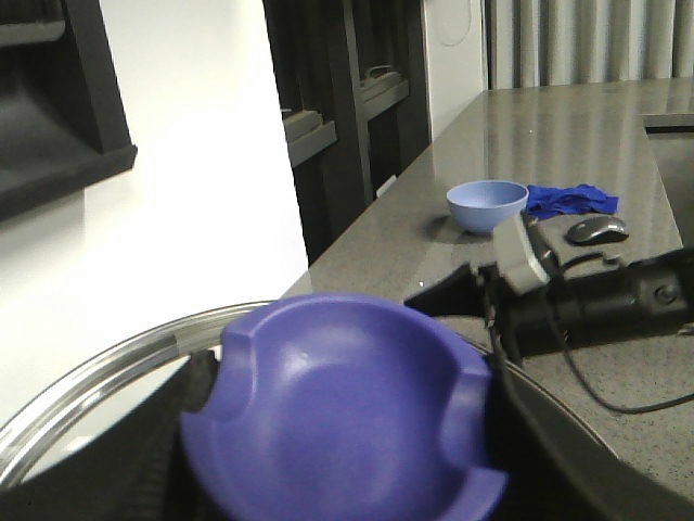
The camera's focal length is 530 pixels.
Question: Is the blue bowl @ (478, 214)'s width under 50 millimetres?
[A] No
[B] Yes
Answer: A

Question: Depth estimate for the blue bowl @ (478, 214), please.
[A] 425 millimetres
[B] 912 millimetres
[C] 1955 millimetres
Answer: B

